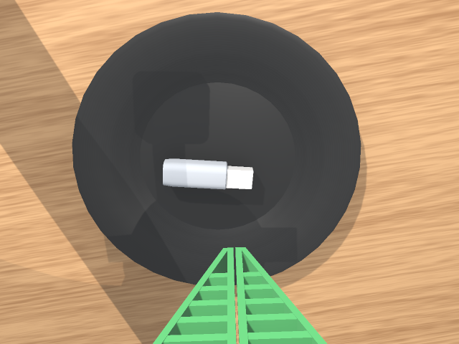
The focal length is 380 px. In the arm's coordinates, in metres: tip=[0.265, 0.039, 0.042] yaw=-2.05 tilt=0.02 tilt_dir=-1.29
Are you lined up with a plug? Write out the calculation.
Plug: pixel (206, 174)
Where the gripper would land: (228, 162)
Offset right in the image: about -0.015 m
Offset up in the image: about -0.002 m
Image right, in the arm's axes = (cos(yaw), sin(yaw)) = (cos(-2.05), sin(-2.05)) = (-0.461, -0.887)
Image up, in the arm's axes = (-sin(yaw), cos(yaw)) = (0.887, -0.461)
Move = offset right * image right + offset up * image up = -0.015 * (-0.461, -0.887) + (-0.002) * (0.887, -0.461) = (0.005, 0.014) m
New position = tip + move = (0.265, 0.039) + (0.005, 0.014) = (0.270, 0.053) m
Length of the move = sqrt(0.005^2 + 0.014^2) = 0.015 m
Lined up (within 0.02 m)? 0.015 < 0.02, so yes
